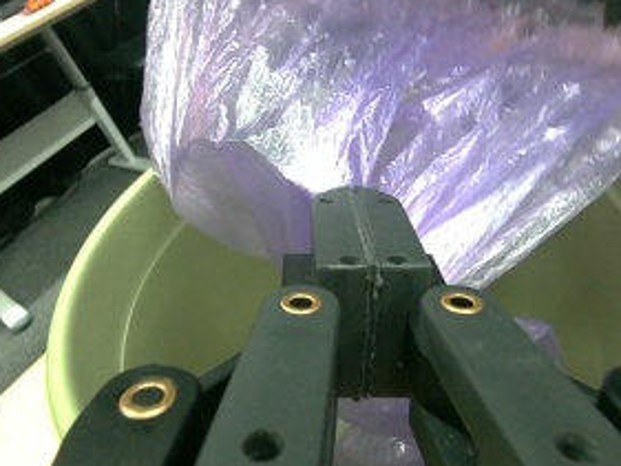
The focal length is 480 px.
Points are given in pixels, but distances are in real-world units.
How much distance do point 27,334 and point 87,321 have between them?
1.56m

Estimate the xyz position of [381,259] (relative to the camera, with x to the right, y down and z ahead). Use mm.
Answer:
(13, 5, 87)

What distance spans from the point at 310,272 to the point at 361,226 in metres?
0.01

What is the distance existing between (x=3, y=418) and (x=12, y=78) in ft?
5.86

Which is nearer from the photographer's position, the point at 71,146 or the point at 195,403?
the point at 195,403

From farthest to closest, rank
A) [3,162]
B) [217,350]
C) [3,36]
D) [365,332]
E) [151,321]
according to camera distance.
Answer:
[3,162] → [3,36] → [217,350] → [151,321] → [365,332]

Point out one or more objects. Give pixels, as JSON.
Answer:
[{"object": "bag", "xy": [420, 91]}]

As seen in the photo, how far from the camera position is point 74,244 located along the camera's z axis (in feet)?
5.86

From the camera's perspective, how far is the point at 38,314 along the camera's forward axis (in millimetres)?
1544

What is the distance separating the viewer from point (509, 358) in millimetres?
64

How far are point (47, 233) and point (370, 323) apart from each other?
209.5 cm

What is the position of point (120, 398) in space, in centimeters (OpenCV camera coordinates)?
(-2.4, 2.1, 6.0)

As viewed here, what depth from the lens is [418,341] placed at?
8.0cm

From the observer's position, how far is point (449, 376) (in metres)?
0.07

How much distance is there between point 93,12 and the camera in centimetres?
197.4

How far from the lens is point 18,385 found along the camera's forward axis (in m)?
0.43

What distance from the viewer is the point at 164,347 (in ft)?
0.70

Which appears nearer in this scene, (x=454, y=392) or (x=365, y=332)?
(x=454, y=392)
